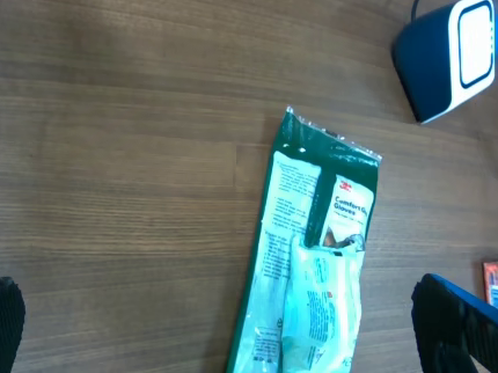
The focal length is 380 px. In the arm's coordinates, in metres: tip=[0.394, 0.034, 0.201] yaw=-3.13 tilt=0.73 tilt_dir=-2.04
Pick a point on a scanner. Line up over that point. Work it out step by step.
Scanner: pixel (449, 55)
Where the gripper would land: (109, 253)
Offset right in the picture ≈ 0.324 m
Offset up in the picture ≈ 0.202 m
Picture right, in the arm's axes = (cos(yaw), sin(yaw)) = (cos(-3.13), sin(-3.13)) = (-1.000, -0.012)
Picture up, in the arm's axes = (-sin(yaw), cos(yaw)) = (0.012, -1.000)
Move = offset right × picture right + offset up × picture up = 0.324 × (-1.000, -0.012) + 0.202 × (0.012, -1.000) = (-0.322, -0.206) m
Goal = tip + move = (0.394, 0.034) + (-0.322, -0.206) = (0.072, -0.172) m
Length of the move = √((-0.322)² + (-0.206)²) = 0.382 m
Lined up to begin with (within 0.02 m)? 0.382 ≥ 0.02, so no
